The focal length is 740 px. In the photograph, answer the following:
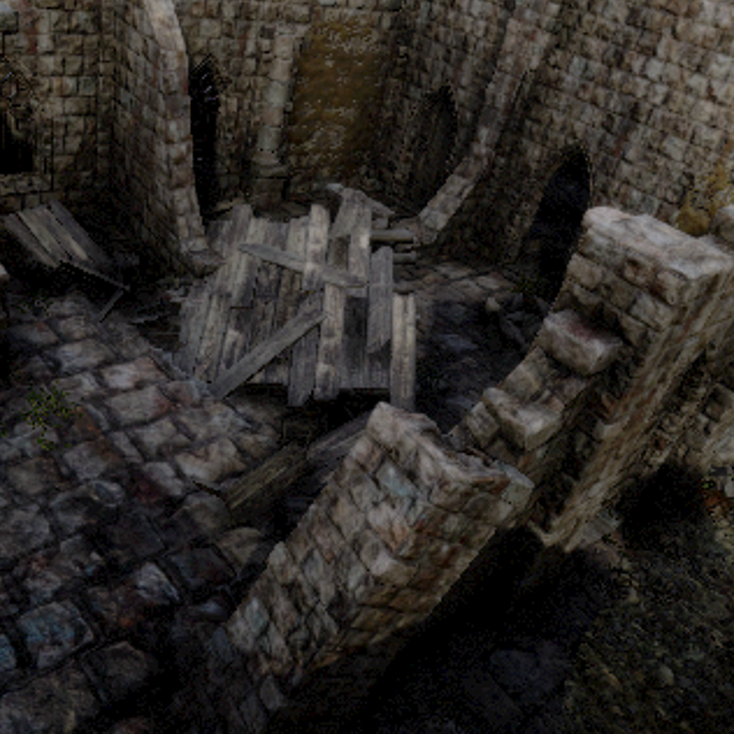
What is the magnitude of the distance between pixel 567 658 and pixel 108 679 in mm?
6667

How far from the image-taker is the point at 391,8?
22381 mm

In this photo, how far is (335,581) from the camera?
786 centimetres

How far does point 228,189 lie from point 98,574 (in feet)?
47.0

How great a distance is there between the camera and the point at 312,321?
15.5m

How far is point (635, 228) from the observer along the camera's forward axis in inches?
365

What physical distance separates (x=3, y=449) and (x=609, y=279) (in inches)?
379

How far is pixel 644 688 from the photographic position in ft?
37.1

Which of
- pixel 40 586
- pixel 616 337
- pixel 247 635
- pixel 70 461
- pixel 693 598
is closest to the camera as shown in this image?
pixel 247 635

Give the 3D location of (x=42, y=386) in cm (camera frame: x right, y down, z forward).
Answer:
(-611, 38, 1336)

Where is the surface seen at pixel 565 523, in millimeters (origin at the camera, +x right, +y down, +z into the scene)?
(2716, 2209, 10759)

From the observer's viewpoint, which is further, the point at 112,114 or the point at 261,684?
the point at 112,114

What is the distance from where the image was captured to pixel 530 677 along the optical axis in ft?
36.0

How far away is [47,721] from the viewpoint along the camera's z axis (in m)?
8.51

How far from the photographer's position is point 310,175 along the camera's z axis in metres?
23.9

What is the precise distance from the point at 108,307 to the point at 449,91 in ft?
42.0

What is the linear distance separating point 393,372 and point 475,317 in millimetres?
5462

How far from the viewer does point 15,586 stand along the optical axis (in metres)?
9.85

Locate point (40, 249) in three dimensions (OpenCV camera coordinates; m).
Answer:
(-7.58, -2.69, 16.46)

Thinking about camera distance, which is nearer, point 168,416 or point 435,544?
point 435,544

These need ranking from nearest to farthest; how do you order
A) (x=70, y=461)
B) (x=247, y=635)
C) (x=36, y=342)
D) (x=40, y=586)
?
(x=247, y=635), (x=40, y=586), (x=70, y=461), (x=36, y=342)

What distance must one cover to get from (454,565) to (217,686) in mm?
3103

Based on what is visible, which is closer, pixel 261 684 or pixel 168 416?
pixel 261 684
